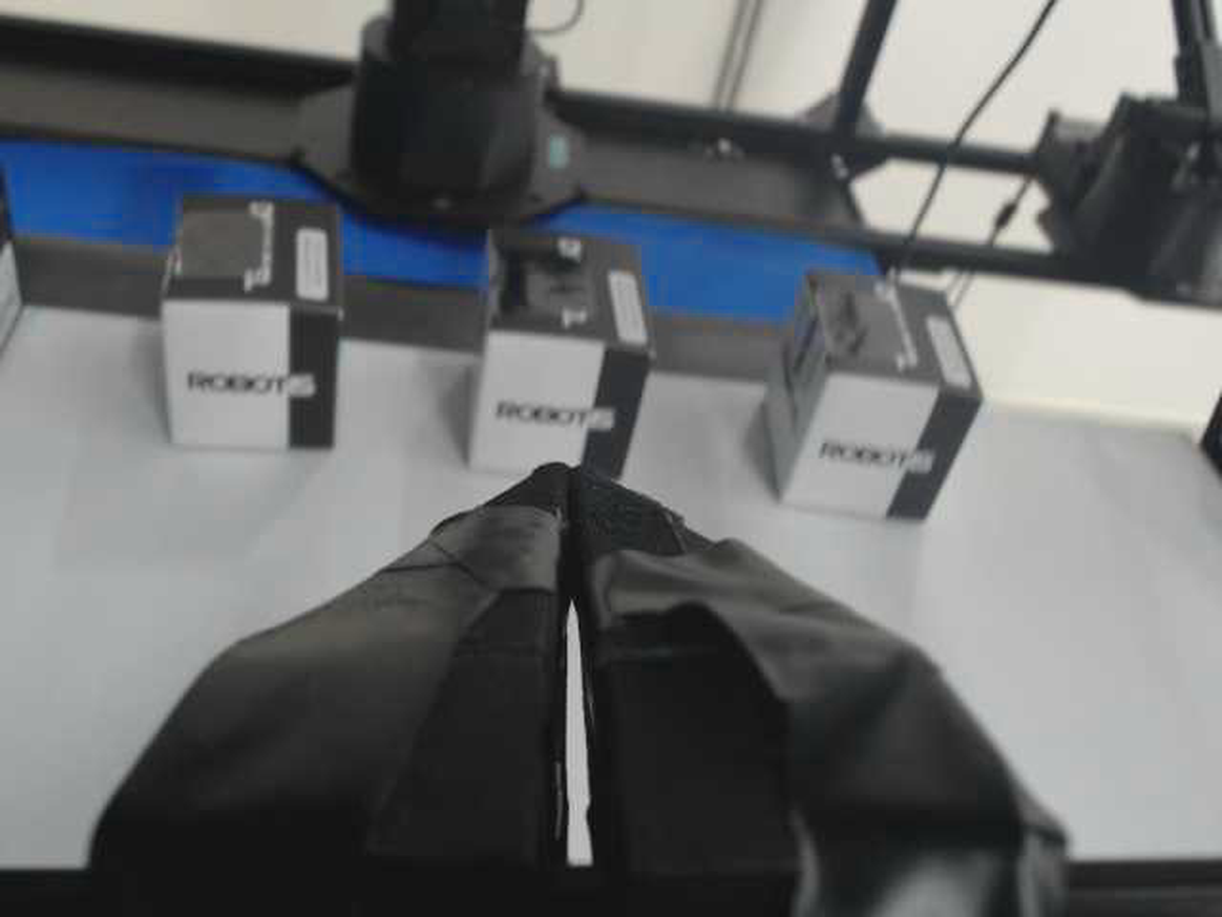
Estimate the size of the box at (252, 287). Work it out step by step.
Actual size ≈ 7.6 cm
Edge pixels: (252, 199), (252, 447)
Apparent size = 447 − 199 = 248 px
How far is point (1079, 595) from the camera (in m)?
0.381
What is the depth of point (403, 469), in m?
0.373
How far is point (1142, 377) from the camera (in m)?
2.167
